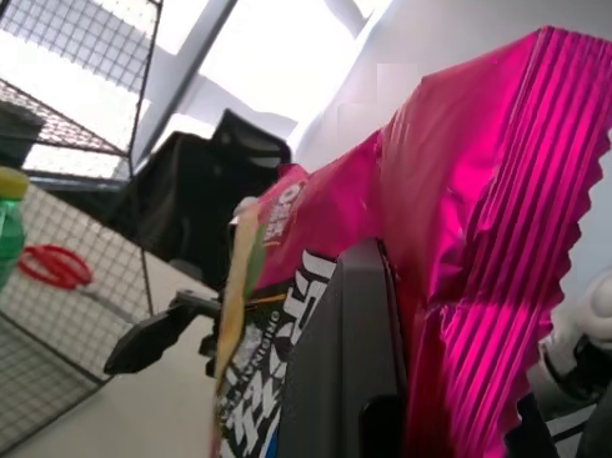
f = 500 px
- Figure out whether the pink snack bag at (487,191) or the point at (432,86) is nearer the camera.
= pink snack bag at (487,191)
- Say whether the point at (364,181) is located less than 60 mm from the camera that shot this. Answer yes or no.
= No
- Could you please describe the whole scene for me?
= A shiny pink package with a serrated edge fills much of the view, with a dark gripper finger pressed against it. On the left there is black wire mesh, a pair of scissors with red handles, and part of a green object with a yellow top. Behind them are dark equipment, a pale wall and a brightly lit window area.
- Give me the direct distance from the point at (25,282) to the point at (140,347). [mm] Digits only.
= 271
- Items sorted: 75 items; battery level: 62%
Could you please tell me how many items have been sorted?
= So far, 75 items have been sorted.
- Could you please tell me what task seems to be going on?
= The gripper seems to be grasping or handling a packaged item.
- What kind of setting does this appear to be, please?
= A bright indoor room
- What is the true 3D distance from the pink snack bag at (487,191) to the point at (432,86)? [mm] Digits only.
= 38
